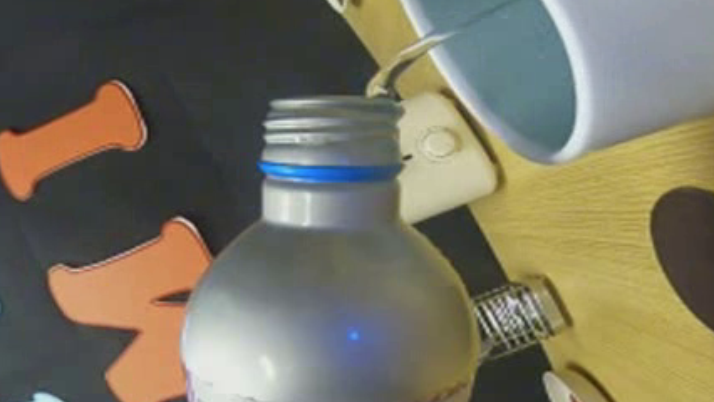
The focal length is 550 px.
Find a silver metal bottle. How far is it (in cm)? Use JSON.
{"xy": [327, 330], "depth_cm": 9.6}
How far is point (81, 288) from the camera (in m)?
0.857
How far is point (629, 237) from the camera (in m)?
0.308
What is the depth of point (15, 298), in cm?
87.1
